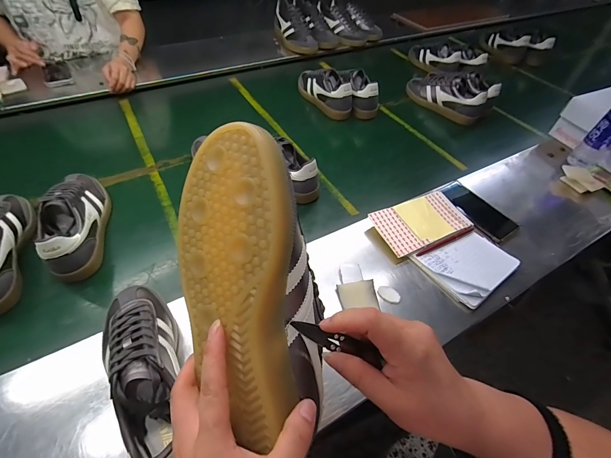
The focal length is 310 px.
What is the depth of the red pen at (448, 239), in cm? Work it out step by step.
Edge pixels: (415, 255), (474, 227)
Actual size across the line of sight: about 12.5 cm
Size in pixels = sqrt((474 - 415)^2 + (255 - 227)^2) = 65 px
Depth = focal length * actual size / size in pixels = 310 * 12.5 / 65 = 59.6 cm
